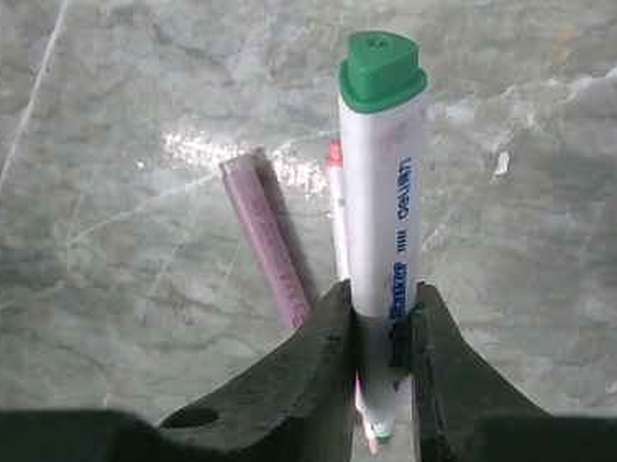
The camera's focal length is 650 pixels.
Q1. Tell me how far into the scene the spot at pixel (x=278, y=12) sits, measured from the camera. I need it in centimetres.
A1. 20.3 cm

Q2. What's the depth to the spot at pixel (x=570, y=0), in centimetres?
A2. 16.6 cm

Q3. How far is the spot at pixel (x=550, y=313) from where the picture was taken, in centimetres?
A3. 19.5 cm

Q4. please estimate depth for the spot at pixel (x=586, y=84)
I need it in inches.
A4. 6.7 in

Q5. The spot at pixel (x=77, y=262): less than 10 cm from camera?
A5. no

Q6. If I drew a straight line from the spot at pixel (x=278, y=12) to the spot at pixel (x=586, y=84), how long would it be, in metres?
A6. 0.096 m

